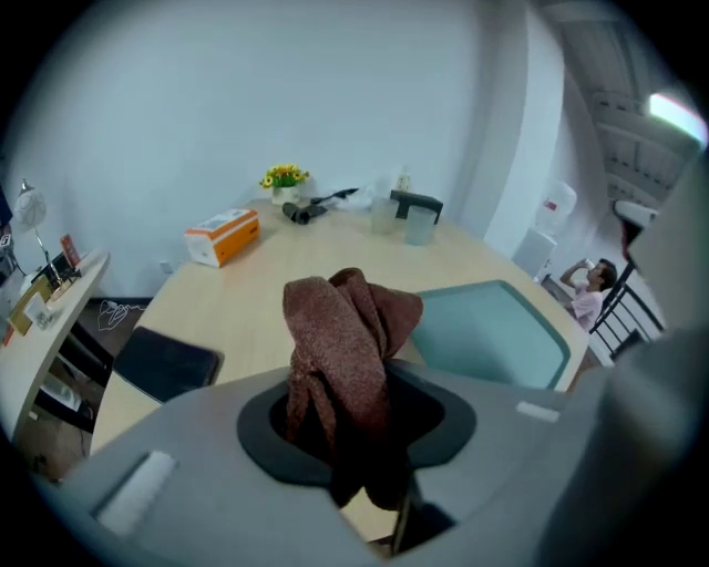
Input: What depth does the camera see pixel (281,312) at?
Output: 9 inches.
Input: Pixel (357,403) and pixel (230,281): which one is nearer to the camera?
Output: Pixel (357,403).
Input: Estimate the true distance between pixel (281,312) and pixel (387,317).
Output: 7 inches.
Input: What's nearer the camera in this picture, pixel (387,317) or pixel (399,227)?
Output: Pixel (387,317).
